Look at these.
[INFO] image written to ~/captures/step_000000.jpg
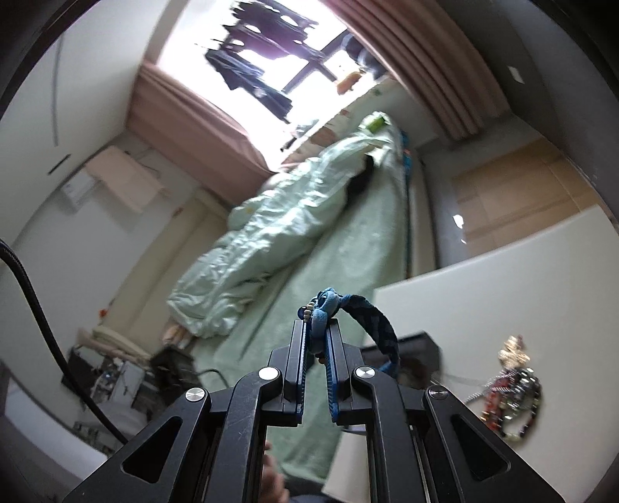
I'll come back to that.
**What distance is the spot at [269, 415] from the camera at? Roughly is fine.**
66 millimetres

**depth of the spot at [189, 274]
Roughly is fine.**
1377 millimetres

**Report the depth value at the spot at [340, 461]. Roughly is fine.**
247 millimetres

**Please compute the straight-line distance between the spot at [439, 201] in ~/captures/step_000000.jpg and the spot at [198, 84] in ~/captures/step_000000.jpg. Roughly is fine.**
2376 millimetres

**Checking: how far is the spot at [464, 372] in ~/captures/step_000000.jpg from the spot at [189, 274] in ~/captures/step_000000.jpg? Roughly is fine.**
1512 millimetres

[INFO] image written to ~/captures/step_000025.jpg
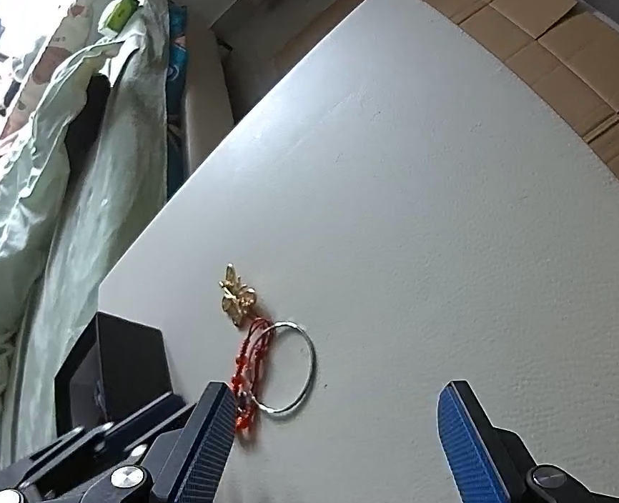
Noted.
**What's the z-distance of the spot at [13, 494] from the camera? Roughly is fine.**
63 millimetres

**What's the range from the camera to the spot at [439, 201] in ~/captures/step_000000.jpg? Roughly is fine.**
1104 millimetres

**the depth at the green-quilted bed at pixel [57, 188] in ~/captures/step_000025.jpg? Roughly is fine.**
748 millimetres

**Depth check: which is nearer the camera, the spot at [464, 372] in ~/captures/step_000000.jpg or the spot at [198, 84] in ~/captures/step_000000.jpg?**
the spot at [464, 372] in ~/captures/step_000000.jpg

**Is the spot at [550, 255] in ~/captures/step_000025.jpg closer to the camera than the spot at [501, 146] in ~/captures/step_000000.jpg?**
yes

